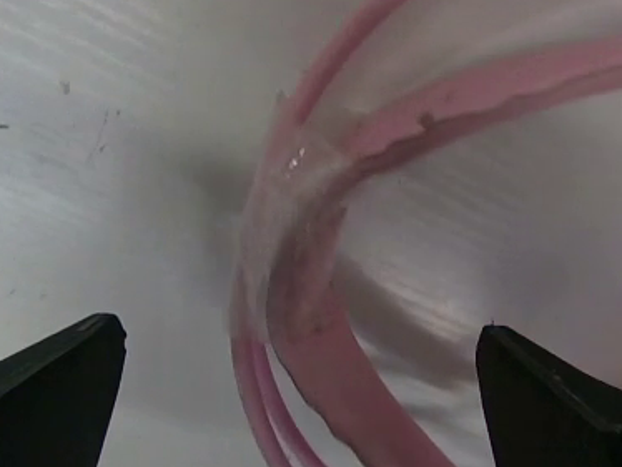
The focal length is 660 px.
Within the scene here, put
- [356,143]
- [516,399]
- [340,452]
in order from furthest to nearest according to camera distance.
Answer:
[340,452], [356,143], [516,399]

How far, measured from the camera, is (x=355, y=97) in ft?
0.555

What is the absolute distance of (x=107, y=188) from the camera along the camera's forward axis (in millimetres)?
174

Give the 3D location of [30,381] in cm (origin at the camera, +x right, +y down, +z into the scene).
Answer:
(-4.5, 2.4, 10.5)

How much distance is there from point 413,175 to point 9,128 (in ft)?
0.345

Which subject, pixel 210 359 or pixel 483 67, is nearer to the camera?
pixel 483 67

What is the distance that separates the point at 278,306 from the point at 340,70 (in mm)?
62

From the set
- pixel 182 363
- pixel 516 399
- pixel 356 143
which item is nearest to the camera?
pixel 516 399

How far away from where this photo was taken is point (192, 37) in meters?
0.160

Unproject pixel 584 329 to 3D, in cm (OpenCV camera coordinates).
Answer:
(8.8, 3.1, 20.6)

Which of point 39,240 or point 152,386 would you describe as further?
point 152,386

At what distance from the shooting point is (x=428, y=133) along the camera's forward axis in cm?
16.9

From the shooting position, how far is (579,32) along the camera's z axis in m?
0.167

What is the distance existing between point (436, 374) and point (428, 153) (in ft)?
0.245

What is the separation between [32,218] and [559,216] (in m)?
0.147

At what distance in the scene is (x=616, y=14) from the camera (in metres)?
0.165

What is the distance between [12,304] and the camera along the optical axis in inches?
7.34

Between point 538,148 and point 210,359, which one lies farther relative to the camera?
point 210,359

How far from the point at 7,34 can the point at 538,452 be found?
14.7cm

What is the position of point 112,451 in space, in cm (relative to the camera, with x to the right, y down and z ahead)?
(-6.5, 7.1, 21.1)

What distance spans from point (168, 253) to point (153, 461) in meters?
0.077

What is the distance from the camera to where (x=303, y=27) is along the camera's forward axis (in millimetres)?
161

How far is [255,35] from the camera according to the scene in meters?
0.161
